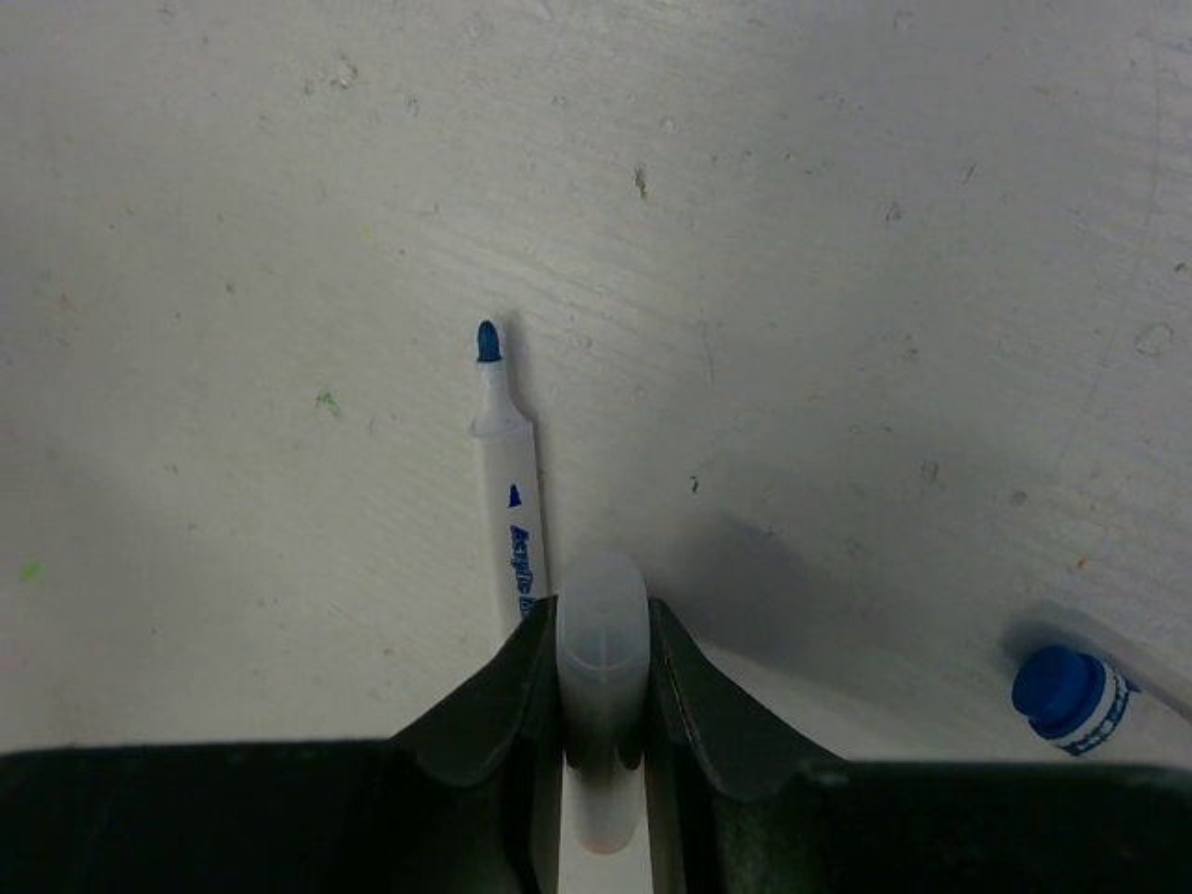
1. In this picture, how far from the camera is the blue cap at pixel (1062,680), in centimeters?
11.4 cm or so.
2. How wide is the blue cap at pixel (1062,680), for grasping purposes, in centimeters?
My estimate is 1.4 cm.
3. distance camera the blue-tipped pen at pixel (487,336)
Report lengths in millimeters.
136 mm from the camera.
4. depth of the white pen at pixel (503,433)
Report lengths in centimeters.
About 14.2 cm from the camera.
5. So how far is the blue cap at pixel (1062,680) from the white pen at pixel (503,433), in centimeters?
roughly 10.4 cm
